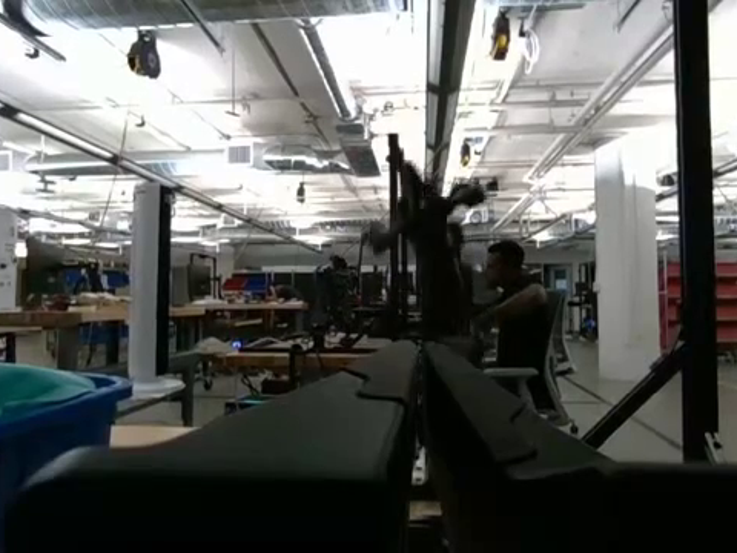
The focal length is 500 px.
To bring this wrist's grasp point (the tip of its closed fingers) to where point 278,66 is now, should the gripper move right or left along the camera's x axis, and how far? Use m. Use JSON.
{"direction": "left", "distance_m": 0.690}

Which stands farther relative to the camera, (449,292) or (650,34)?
(650,34)

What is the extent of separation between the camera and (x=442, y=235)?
0.673 m

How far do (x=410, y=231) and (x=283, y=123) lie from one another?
432.5 cm

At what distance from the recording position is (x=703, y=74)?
710 mm

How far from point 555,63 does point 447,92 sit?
139.0 centimetres

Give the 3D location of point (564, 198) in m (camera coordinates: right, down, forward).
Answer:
(2.178, -0.860, 5.484)

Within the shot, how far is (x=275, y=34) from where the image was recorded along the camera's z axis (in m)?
3.405

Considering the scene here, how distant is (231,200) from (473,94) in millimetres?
2828

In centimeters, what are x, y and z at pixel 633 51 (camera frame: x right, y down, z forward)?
(194.6, -165.1, 360.1)

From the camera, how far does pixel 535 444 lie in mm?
63

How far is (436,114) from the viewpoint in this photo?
325.3 centimetres

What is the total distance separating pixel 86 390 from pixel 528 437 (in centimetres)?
67.9

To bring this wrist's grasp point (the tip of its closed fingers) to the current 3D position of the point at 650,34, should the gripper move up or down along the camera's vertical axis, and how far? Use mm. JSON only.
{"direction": "up", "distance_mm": 1706}

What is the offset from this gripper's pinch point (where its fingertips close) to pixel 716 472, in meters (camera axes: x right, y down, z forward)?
(0.013, -0.006, -0.074)

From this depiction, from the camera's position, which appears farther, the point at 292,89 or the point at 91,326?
the point at 292,89

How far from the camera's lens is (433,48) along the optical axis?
8.202 ft

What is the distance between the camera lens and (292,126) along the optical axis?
4.748 metres

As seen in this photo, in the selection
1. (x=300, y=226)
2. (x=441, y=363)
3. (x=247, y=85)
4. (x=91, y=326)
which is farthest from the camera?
(x=300, y=226)

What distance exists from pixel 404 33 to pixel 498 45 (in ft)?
2.274

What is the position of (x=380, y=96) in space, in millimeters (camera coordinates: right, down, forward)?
(95, -1458, 4031)

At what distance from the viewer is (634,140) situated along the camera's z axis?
4.841 m

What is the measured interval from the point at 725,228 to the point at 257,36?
509.6 centimetres

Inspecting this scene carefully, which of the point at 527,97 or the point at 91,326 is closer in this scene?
the point at 91,326

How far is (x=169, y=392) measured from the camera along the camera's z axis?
7.276 feet

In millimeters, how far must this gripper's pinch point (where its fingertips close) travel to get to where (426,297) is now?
623

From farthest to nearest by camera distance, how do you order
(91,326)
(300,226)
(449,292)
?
(300,226)
(91,326)
(449,292)
